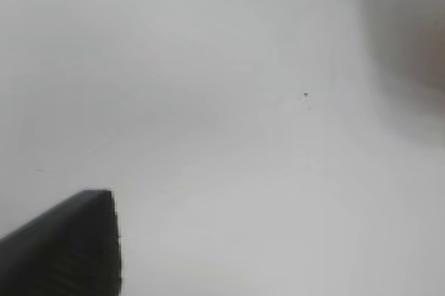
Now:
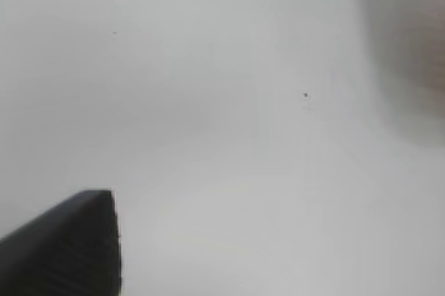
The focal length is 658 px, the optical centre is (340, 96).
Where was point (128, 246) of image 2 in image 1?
[127, 246]
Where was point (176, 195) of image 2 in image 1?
[175, 195]
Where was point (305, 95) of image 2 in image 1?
[305, 94]
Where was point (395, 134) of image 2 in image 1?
[395, 134]
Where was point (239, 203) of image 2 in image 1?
[238, 202]
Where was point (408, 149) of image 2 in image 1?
[408, 149]
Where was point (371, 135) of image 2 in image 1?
[371, 135]
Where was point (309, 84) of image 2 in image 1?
[308, 84]
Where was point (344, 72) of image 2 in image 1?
[344, 71]
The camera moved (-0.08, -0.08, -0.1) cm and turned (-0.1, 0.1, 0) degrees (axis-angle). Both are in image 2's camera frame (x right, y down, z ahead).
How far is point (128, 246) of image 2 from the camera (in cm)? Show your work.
Same point in image 1: (127, 246)
Lens distortion: small
Without the rotation = (127, 246) rotated by (0.1, -0.1, 0) degrees = (126, 245)
Parallax in x = 126 − 128 = -2 px, too small to triangulate
Depth by eye ≈ 36.5 cm
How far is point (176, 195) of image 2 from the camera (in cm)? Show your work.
Same point in image 1: (175, 195)
Lens distortion: small
Without the rotation = (175, 195) rotated by (0.1, -0.1, 0) degrees = (174, 194)
Parallax in x = 174 − 176 = -2 px, too small to triangulate
Depth by eye ≈ 38.8 cm
